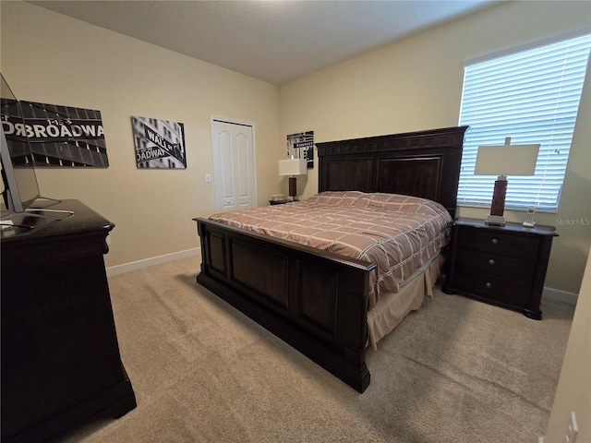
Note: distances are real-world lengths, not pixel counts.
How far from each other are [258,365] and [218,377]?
240 mm

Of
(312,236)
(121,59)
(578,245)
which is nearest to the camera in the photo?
(312,236)

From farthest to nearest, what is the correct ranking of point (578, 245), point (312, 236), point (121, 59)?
point (121, 59) → point (578, 245) → point (312, 236)

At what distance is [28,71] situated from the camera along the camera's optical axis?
231cm

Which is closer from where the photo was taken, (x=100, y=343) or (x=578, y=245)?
(x=100, y=343)

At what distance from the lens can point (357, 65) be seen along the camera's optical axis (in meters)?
3.39

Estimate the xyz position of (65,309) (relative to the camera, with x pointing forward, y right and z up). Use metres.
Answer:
(1.04, -0.98, -0.38)

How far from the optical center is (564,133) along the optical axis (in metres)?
2.16

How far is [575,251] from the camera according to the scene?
2.19 m

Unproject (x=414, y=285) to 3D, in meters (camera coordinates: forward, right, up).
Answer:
(2.00, 0.97, -0.53)

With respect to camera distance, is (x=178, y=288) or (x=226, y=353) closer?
(x=226, y=353)

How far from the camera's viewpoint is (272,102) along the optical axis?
4461mm

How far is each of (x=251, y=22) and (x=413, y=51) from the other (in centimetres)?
189

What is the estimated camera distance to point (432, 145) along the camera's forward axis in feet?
9.29

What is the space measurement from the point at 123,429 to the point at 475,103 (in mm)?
3789

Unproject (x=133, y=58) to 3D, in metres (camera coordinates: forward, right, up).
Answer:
(2.89, -1.92, 1.93)

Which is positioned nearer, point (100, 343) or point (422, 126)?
point (100, 343)

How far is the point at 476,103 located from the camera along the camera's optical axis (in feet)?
8.41

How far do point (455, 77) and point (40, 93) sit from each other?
13.9 ft

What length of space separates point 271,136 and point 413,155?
2.56 m

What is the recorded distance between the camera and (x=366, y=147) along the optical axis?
11.2 feet

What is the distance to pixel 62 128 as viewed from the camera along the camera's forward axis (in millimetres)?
2498

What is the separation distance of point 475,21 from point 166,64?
3.54 metres
